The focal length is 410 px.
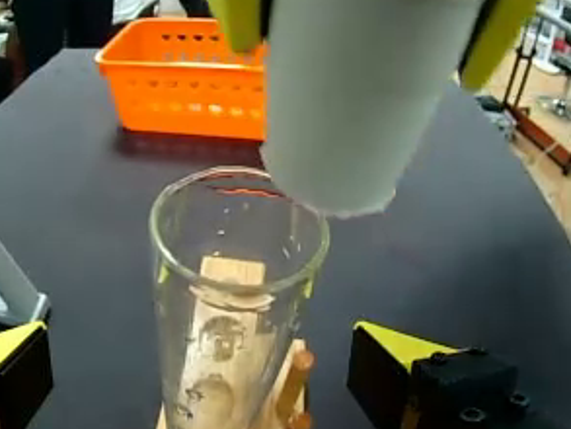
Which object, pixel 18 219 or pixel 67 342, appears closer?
pixel 67 342

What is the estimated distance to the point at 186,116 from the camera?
0.41m

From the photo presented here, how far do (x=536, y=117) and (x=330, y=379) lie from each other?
9.751 feet

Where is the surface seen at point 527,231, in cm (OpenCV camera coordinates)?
(25.3, 2.2, 37.8)

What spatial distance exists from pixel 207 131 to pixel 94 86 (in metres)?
0.21

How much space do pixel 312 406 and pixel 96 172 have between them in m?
0.29

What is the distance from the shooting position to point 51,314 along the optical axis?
9.87 inches

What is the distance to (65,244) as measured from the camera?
0.30 metres

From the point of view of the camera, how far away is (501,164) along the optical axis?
0.46 metres

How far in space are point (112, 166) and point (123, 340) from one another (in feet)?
0.64

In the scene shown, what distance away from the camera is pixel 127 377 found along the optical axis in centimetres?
23.0

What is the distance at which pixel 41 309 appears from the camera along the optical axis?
24.0 cm

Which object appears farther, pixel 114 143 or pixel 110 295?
pixel 114 143

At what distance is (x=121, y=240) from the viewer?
31.1cm

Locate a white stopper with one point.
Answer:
(363, 71)

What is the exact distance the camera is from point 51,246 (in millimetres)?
294

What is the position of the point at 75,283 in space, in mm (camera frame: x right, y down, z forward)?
(-152, 54, 273)

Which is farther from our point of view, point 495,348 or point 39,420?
point 495,348

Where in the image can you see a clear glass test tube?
(227, 336)
